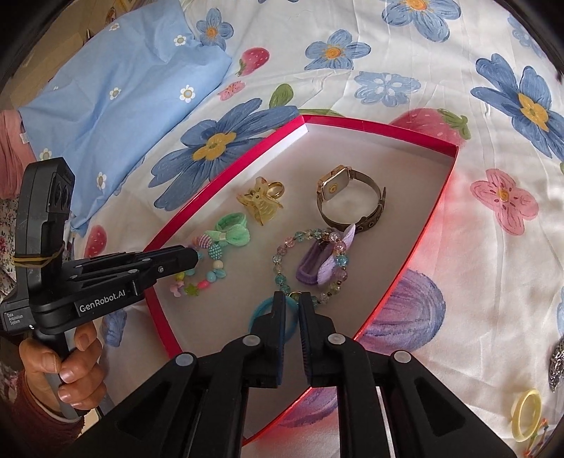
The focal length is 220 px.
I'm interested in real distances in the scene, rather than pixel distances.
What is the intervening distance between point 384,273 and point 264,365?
100mm

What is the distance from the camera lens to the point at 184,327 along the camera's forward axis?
16.2cm

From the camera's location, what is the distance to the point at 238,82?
43.8 cm

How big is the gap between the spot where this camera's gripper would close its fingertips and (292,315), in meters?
0.012

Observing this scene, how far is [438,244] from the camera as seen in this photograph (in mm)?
132

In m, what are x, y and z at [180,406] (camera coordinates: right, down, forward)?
(-0.031, 0.048, 0.044)

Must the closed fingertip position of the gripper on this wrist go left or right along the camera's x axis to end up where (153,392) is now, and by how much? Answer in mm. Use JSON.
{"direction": "left", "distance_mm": 43}

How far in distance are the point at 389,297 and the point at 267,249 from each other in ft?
0.343

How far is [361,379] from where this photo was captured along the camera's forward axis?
0.055 meters

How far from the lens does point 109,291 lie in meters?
0.087

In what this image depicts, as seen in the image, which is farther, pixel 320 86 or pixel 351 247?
pixel 320 86

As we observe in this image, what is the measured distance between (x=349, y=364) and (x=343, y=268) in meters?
0.071

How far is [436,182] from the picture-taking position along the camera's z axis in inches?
6.20

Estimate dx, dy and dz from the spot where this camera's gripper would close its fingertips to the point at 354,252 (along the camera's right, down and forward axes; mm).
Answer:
(49, -29, 24)

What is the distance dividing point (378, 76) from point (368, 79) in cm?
1.9

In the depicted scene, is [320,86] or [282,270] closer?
[282,270]

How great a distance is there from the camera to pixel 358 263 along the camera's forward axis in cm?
14.7

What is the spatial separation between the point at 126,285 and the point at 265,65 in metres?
0.567

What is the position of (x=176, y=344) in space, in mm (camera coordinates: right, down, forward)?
(-83, 78, 137)

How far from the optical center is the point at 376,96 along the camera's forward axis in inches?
10.67

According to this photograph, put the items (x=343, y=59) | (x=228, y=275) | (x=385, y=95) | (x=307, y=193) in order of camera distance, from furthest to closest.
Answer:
(x=343, y=59) > (x=385, y=95) > (x=307, y=193) > (x=228, y=275)

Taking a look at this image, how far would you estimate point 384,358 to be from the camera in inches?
2.74

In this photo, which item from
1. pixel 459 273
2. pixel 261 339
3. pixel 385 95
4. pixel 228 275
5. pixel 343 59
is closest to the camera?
pixel 261 339

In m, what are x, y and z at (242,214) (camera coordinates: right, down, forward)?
(-0.040, -0.026, 0.198)

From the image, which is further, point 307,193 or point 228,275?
point 307,193

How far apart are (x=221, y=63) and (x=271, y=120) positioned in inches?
15.39

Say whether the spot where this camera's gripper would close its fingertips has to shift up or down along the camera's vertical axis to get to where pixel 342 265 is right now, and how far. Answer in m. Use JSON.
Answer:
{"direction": "up", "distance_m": 0.022}
